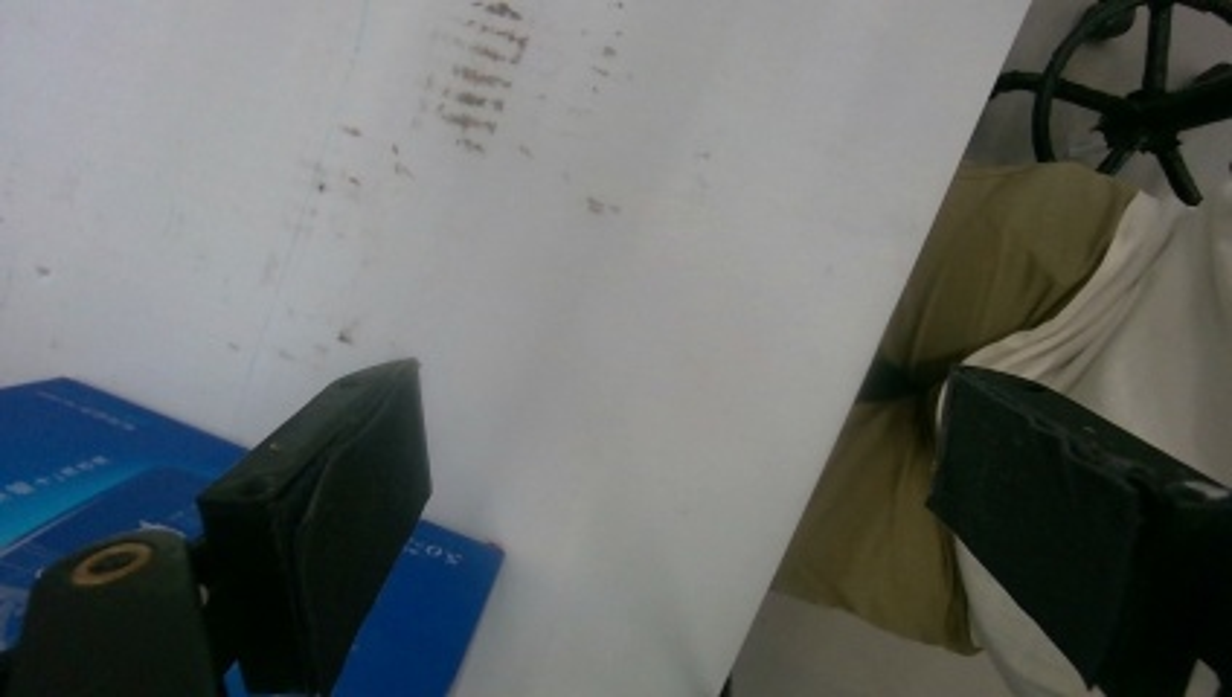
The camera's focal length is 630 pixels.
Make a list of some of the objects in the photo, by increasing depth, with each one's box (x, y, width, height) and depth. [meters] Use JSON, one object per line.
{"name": "blue book", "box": [0, 380, 503, 317], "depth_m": 0.255}
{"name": "white cloth", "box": [959, 183, 273, 514], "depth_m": 0.352}
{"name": "khaki cloth", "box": [773, 166, 363, 487], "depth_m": 0.430}
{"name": "black office chair base", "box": [994, 0, 238, 206], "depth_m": 0.803}

